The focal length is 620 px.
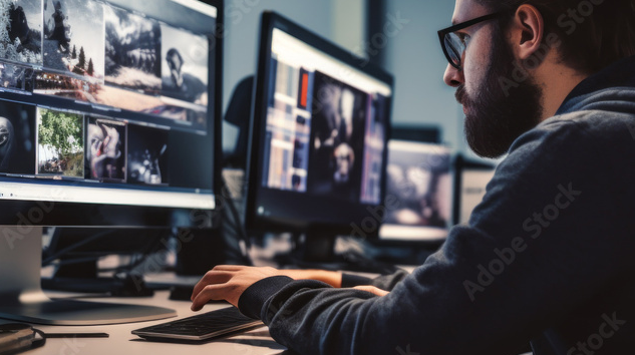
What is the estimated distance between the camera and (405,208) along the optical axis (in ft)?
7.89

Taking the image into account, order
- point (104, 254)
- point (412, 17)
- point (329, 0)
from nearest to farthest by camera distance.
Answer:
1. point (104, 254)
2. point (412, 17)
3. point (329, 0)

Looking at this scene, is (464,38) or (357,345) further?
(464,38)

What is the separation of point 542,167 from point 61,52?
0.65 meters

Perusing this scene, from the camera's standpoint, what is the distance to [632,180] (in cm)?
66

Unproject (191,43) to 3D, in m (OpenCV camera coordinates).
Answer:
(-0.23, -0.24, 1.09)

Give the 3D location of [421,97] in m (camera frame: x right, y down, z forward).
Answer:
(0.71, -0.55, 4.30)

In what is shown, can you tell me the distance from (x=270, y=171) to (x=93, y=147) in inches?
20.8

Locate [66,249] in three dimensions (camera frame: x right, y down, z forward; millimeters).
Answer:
(-473, 135, 1141)

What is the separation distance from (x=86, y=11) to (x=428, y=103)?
3.56 meters

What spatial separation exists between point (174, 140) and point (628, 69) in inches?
27.3

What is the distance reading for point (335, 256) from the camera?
1825 mm

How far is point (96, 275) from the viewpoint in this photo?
4.41 ft

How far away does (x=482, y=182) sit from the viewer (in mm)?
2383

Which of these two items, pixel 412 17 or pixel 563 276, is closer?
pixel 563 276

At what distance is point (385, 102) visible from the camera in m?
1.95

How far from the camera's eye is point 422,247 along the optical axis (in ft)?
7.64

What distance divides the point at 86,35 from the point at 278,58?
1.81 ft

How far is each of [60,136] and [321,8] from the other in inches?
180

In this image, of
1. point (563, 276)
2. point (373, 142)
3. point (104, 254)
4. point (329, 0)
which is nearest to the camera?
point (563, 276)

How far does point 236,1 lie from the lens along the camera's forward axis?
595cm

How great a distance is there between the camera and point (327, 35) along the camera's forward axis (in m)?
4.96

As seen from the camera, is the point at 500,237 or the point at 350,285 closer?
the point at 500,237
